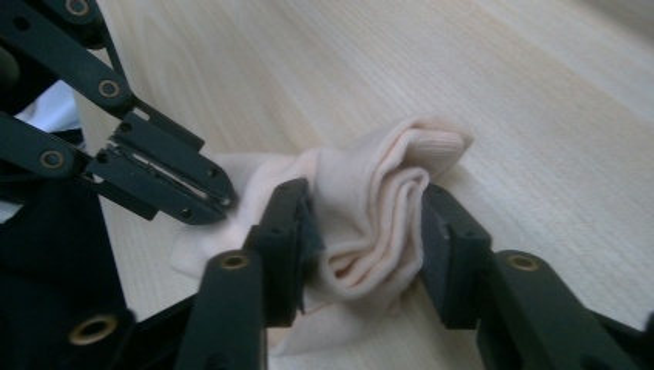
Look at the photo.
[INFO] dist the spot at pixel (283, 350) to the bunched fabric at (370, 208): 5cm
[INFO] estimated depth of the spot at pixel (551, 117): 11cm
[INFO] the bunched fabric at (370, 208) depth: 8cm
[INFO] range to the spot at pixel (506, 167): 11cm
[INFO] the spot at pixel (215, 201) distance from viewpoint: 11cm
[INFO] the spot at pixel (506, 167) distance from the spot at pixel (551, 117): 2cm
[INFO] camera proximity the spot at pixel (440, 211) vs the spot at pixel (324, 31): The spot at pixel (440, 211)
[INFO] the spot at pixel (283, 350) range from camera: 9cm
